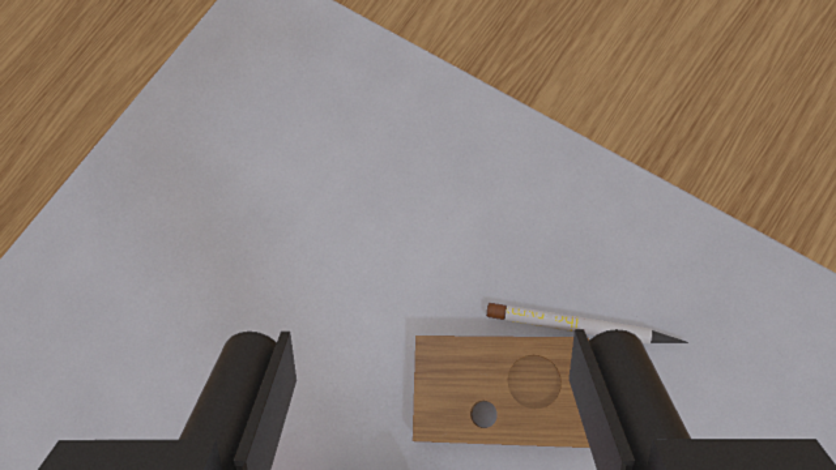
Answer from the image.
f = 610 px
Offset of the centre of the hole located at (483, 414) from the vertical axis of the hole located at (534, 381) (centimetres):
4.2
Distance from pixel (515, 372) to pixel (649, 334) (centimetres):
10.0
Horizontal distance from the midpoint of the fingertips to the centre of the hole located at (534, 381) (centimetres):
3.3
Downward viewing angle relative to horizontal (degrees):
71
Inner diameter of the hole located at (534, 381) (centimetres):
3.7
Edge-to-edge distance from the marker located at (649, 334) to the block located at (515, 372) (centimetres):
0.5
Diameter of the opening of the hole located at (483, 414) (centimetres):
1.9
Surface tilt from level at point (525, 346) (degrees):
0
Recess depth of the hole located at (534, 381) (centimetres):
0.6
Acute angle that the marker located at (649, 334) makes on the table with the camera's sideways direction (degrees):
11
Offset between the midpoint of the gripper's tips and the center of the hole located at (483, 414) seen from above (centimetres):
1.1
